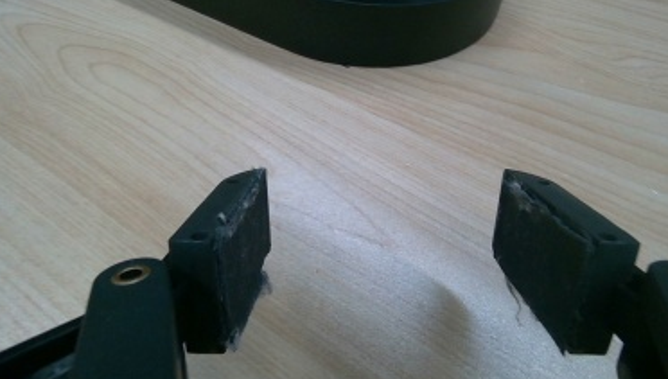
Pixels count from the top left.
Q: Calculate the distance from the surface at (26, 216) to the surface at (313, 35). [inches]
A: 4.9 in
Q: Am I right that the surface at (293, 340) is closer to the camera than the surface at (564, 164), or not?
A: Yes
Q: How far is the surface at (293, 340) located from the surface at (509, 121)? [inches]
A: 4.8 in
